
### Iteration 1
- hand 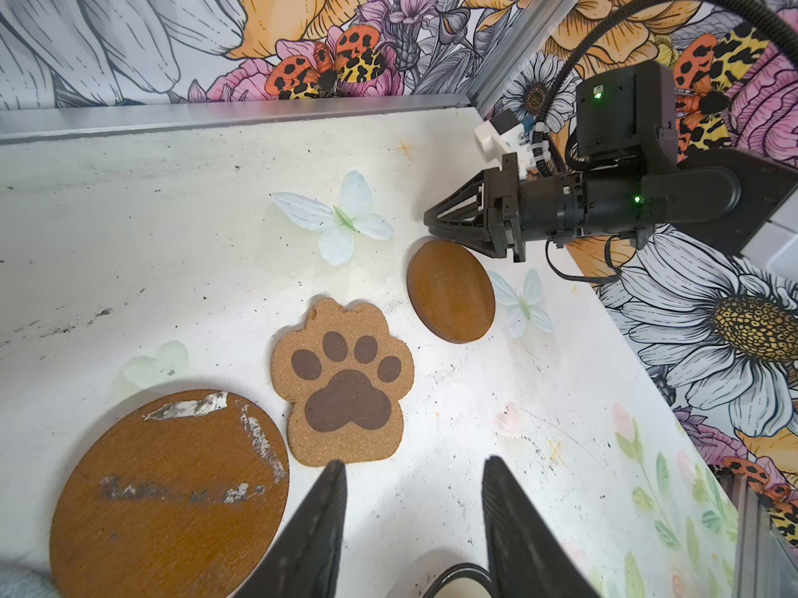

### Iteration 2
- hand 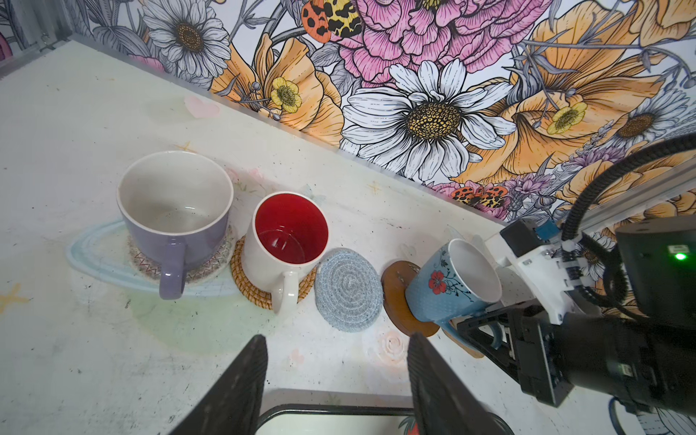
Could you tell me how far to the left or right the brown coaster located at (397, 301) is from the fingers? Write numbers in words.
right by three inches
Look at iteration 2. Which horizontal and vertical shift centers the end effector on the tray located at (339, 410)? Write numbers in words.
right by zero inches, down by eight inches
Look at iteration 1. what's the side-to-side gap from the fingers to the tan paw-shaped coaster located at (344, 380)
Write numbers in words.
left by two inches
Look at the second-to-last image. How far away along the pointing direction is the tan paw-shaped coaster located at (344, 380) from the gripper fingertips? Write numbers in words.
six inches
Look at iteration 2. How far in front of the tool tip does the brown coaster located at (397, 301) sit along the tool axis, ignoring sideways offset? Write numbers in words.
eight inches
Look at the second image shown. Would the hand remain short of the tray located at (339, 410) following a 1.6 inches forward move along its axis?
yes
